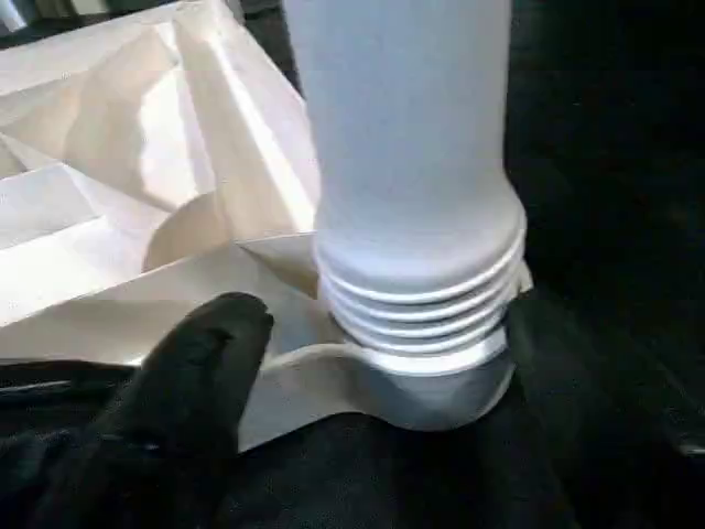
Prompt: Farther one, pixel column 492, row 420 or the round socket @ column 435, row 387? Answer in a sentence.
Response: It's pixel column 492, row 420.

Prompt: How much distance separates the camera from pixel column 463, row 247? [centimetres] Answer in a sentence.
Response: It's about 8.4 centimetres away.

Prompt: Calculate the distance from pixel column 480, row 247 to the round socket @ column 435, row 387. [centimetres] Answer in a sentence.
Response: My estimate is 3.6 centimetres.

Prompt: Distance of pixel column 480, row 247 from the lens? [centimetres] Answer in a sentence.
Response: I'd estimate 8.6 centimetres.

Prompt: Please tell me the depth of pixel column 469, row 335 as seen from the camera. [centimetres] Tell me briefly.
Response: Depth: 9.6 centimetres.

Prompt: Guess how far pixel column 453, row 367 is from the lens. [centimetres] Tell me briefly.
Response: Close to 9.7 centimetres.

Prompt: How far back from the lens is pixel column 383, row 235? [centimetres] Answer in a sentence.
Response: Pixel column 383, row 235 sits about 8.3 centimetres away.

